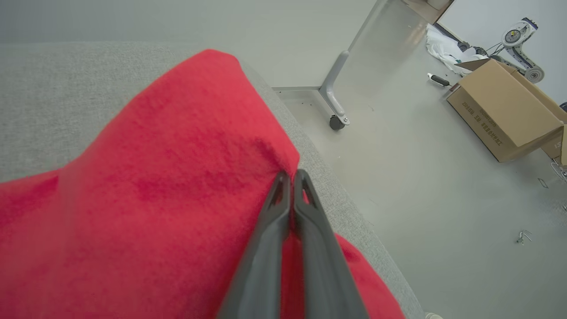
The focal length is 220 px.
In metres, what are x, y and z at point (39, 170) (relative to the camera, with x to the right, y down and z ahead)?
(-0.168, 0.008, 0.143)

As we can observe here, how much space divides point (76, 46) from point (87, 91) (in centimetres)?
8.2

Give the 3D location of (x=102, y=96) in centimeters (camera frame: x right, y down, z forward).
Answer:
(-16.6, -5.7, 19.6)

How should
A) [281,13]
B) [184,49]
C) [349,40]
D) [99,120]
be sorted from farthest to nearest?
[349,40] > [281,13] > [184,49] > [99,120]

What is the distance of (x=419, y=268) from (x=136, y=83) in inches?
27.93

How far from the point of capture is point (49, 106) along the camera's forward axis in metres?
0.17

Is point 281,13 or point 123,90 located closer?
point 123,90

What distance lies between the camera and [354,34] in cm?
75.0

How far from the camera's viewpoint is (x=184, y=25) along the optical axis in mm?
511

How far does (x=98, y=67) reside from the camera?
0.709ft

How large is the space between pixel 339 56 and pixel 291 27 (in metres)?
0.26

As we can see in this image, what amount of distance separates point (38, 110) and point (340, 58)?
0.83 metres

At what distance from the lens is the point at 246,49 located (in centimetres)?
62.9

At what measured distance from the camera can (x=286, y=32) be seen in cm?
63.9

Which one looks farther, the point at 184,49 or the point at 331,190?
the point at 184,49

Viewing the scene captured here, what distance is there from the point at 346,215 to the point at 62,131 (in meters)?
0.25

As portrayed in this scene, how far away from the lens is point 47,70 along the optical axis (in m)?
0.19

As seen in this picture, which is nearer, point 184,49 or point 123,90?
point 123,90

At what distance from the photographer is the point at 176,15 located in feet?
1.59

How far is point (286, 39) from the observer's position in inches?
25.98

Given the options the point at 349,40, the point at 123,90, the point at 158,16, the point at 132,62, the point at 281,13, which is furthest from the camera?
the point at 349,40

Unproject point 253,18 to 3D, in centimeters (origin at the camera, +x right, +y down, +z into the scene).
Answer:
(-7.8, -36.8, 56.9)

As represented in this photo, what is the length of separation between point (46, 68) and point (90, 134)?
9.7cm
